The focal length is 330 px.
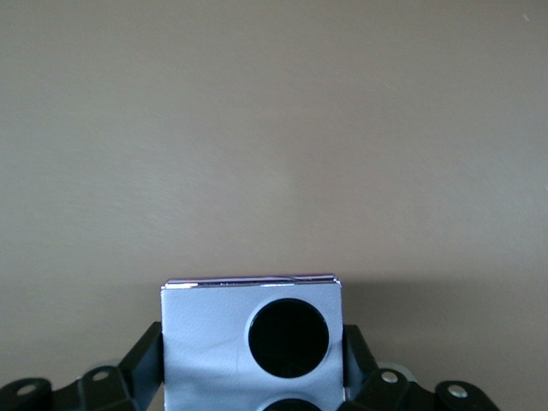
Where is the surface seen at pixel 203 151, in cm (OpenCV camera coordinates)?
(-4.8, -3.7, 21.6)

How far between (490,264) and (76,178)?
0.914 ft

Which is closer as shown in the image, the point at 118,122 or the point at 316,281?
the point at 316,281

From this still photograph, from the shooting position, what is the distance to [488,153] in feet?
0.760

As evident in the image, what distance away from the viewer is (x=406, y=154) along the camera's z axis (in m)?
0.227

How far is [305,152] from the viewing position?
22.1 cm

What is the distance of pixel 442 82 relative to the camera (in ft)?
0.766

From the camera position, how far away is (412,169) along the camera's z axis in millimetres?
226

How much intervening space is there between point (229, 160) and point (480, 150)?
0.574 feet

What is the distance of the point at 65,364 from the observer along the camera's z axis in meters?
0.198

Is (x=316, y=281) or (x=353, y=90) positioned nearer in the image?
(x=316, y=281)

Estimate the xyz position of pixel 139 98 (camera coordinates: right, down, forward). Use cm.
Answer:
(-8.9, -7.2, 21.5)

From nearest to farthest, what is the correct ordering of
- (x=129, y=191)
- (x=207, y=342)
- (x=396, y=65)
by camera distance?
(x=207, y=342) < (x=129, y=191) < (x=396, y=65)

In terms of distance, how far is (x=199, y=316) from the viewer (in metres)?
0.132

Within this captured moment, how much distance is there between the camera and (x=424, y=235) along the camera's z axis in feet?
0.731

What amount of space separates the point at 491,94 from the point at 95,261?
29.1 cm

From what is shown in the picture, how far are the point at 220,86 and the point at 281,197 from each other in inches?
3.33

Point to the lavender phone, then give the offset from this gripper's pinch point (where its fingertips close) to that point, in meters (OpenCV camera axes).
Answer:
(250, 342), offset (0.000, -0.010, -0.035)
